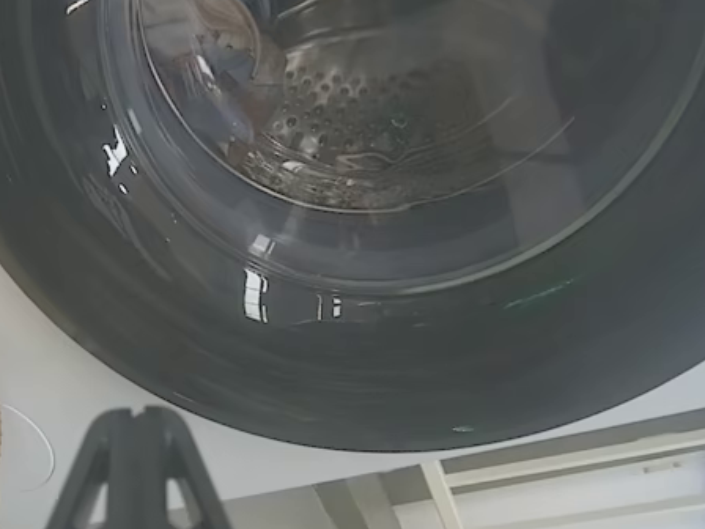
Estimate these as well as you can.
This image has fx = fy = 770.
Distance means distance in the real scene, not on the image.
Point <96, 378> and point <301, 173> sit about 201 millimeters from each other.
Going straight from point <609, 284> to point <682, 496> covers 1386 millimeters.
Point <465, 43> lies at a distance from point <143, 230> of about 200 millimeters.
